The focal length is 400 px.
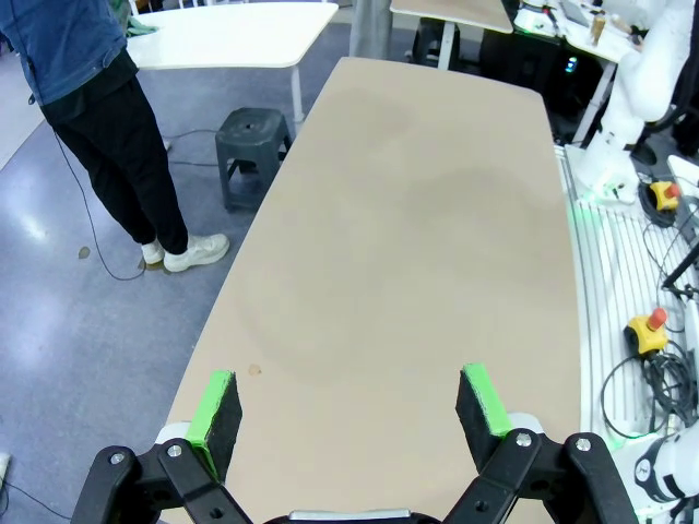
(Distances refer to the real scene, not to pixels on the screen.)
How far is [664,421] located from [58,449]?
2.003 metres

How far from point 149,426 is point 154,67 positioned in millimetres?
1314

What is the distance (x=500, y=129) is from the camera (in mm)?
875

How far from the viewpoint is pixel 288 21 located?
1.255m

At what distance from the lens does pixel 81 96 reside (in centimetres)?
85.8

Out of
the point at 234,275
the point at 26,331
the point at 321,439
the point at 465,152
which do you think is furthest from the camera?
the point at 26,331

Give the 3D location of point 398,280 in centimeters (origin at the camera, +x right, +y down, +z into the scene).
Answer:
(8.1, 1.6, 64.0)

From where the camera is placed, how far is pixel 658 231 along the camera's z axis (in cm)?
89.2

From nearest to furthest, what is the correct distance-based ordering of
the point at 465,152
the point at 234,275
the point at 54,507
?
the point at 234,275, the point at 465,152, the point at 54,507

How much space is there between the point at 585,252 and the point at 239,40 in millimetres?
1247

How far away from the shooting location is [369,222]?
0.706 metres

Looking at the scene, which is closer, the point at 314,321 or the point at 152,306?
the point at 314,321

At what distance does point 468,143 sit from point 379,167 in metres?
0.228

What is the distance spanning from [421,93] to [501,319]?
644 mm

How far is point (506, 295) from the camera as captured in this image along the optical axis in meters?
0.625

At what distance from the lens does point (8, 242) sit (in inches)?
70.18

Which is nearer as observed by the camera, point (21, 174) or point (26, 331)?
point (26, 331)

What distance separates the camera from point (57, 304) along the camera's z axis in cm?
158.3

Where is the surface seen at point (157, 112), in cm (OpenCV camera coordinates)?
(-132.8, -109.6, 240.2)

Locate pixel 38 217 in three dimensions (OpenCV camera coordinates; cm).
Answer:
(-188.7, -31.9, 188.3)

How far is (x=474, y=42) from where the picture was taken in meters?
2.832

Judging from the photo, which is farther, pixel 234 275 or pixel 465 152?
pixel 465 152

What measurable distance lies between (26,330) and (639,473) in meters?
2.320
